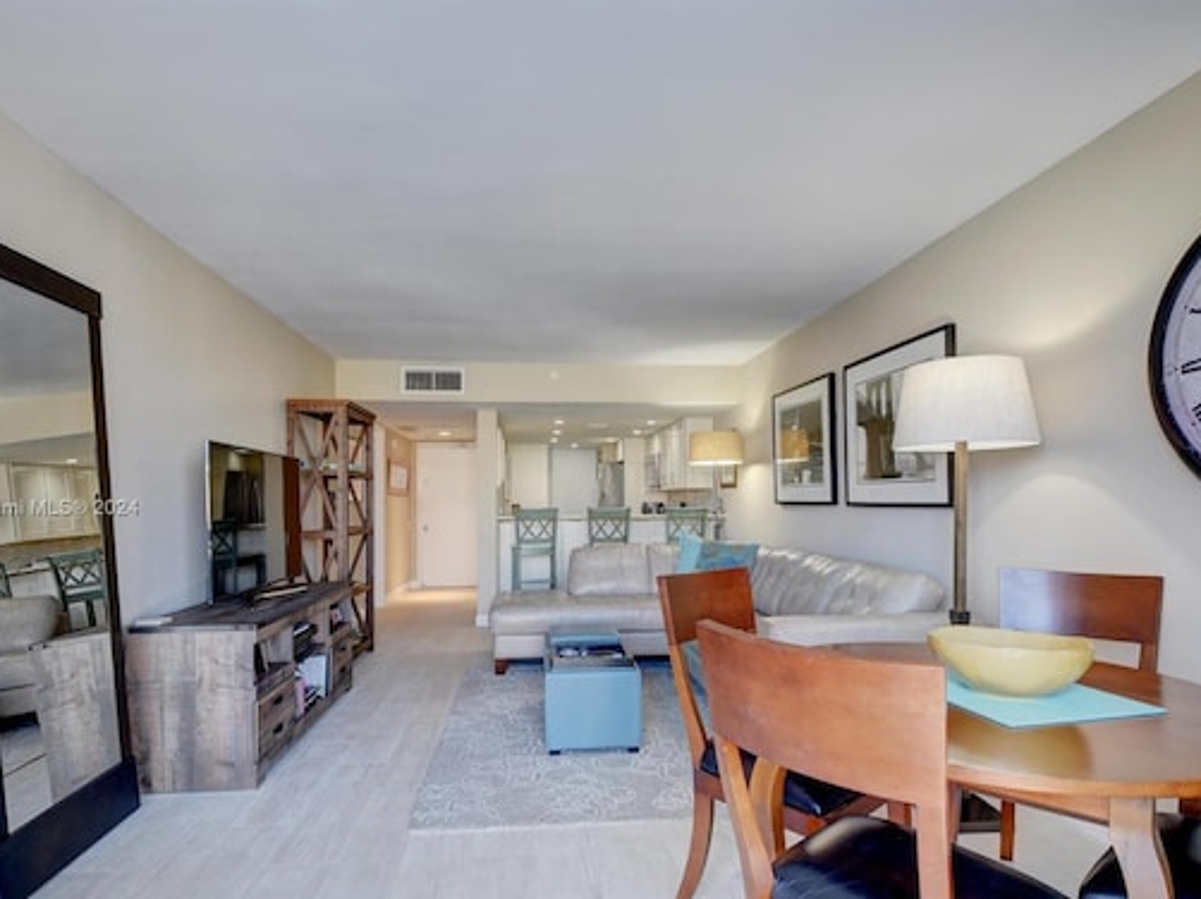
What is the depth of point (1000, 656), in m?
1.31
